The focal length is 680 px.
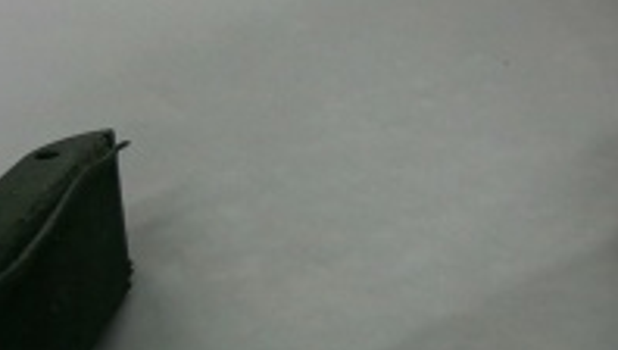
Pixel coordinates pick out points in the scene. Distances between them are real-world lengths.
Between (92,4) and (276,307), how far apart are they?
2.63 inches

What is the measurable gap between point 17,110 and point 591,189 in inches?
3.79

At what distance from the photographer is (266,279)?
0.103 m

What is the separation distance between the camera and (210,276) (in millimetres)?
104

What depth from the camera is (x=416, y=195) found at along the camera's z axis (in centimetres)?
10.8

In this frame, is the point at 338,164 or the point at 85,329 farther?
the point at 338,164

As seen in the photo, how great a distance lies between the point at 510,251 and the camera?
0.340 feet

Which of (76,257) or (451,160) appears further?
(451,160)

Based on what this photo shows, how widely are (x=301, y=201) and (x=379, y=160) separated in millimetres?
14

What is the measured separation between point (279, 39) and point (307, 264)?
0.042 meters

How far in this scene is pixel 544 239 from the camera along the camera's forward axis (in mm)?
104

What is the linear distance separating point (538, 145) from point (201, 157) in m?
0.056

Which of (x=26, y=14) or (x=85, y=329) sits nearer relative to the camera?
(x=85, y=329)

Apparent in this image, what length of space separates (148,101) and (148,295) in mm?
33

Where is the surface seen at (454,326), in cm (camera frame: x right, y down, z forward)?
(2.1, 2.2, 10.0)

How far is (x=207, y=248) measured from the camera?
0.106 metres

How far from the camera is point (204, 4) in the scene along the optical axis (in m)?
0.125

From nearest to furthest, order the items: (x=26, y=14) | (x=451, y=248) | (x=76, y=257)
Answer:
(x=76, y=257) < (x=451, y=248) < (x=26, y=14)

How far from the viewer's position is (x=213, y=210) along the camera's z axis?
10.8cm

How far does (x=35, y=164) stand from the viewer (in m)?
0.080

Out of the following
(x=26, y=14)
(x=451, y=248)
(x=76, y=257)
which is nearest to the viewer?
(x=76, y=257)

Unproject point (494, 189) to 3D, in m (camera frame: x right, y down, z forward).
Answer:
(0.030, 0.002, 0.108)

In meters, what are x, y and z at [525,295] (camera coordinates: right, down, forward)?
(0.032, 0.018, 0.101)
